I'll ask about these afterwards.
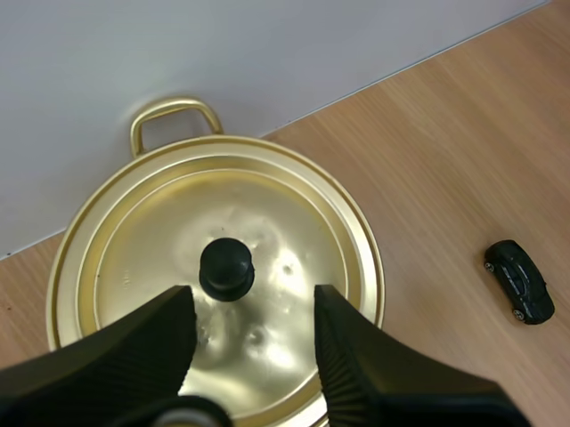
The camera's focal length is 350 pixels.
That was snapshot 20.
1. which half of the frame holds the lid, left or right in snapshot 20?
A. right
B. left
B
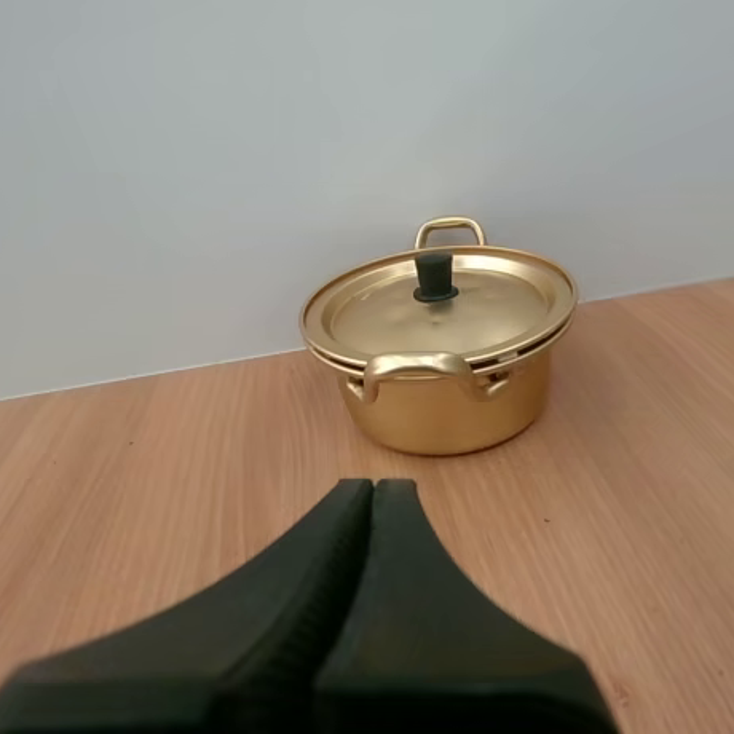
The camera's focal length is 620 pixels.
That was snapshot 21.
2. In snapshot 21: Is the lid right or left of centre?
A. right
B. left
A
